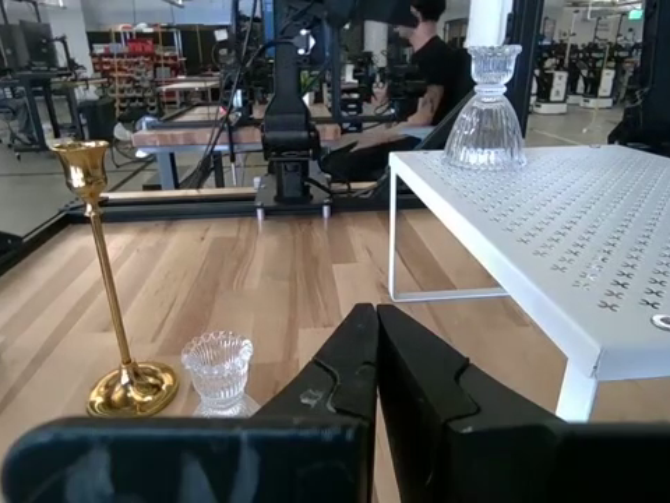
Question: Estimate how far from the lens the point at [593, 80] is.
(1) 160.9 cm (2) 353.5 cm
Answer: 2

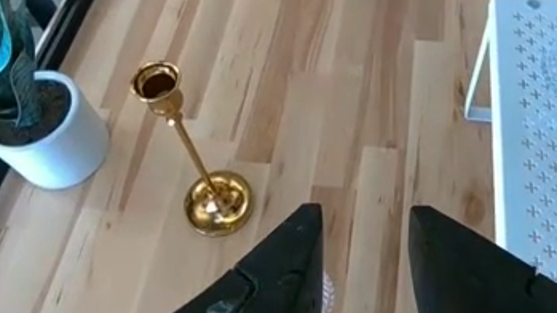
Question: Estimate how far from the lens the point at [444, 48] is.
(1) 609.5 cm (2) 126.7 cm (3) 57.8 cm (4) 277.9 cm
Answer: 3

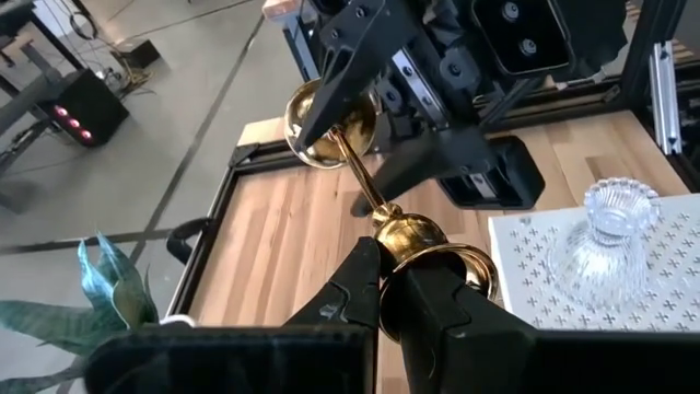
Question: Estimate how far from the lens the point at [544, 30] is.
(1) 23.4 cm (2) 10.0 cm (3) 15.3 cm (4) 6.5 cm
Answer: 3

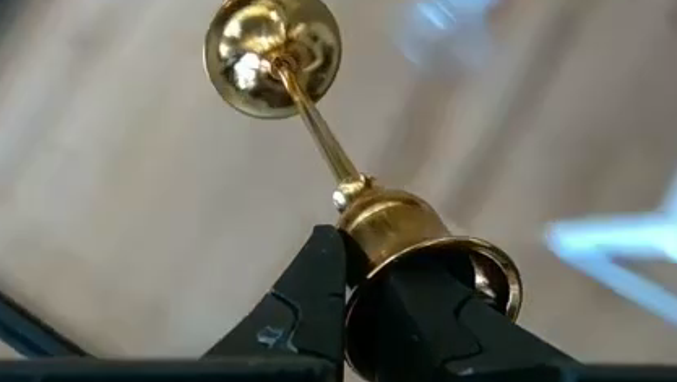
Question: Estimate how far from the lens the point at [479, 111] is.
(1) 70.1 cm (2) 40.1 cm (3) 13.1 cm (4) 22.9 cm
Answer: 2

